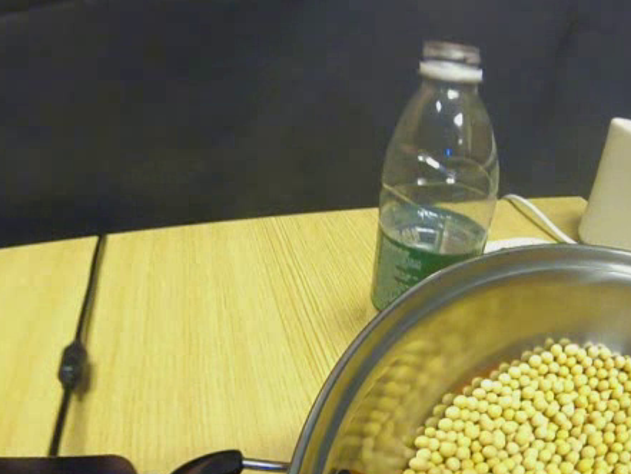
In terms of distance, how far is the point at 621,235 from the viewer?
1.259 feet

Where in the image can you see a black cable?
(73, 361)

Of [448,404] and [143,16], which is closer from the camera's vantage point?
[448,404]

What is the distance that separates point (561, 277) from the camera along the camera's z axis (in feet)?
0.634

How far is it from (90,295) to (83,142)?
0.237 metres

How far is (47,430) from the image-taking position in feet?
0.702

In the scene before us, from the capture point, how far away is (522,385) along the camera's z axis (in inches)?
7.58

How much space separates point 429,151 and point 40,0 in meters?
0.435

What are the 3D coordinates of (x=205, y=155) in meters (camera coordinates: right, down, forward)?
(-0.124, -0.109, 0.511)

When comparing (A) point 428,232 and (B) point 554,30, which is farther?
(B) point 554,30

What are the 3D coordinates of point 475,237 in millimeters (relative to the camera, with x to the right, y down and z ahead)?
(87, -1, 238)

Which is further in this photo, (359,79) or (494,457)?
(359,79)

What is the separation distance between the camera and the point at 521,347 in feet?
0.663

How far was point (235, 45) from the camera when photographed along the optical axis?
1.462ft

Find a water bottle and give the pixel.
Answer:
(435, 175)

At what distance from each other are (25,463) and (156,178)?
420mm

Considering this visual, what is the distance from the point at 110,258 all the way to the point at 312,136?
0.272m

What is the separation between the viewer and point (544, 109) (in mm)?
553

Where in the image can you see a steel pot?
[550, 297]

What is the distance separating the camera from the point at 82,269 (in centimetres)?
38.6
